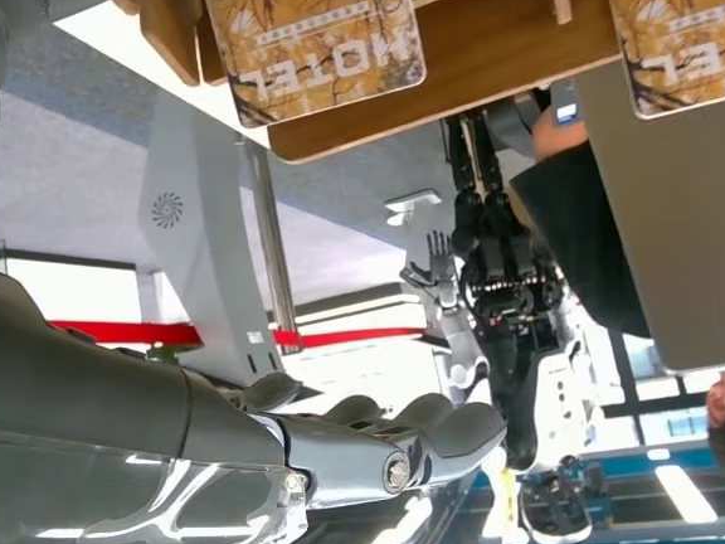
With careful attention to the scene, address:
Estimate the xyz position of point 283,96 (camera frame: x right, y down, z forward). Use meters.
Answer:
(-0.023, -0.050, 0.155)

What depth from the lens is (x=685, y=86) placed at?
137 mm

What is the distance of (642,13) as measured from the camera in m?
0.142

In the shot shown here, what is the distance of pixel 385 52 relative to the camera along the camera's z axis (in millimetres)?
145

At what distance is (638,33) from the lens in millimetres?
142

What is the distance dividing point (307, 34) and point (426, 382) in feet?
24.552

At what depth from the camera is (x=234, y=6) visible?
15.3 centimetres

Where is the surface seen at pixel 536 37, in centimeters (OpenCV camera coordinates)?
(5.1, -6.8, 15.8)

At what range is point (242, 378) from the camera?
126.0cm

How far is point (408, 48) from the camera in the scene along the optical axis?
0.144 meters

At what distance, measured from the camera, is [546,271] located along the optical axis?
7.012ft

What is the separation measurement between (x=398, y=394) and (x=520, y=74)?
7.528 m

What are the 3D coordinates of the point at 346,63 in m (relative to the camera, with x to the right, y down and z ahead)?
(-0.004, -0.057, 0.149)

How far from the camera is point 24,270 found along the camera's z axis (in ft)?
9.884
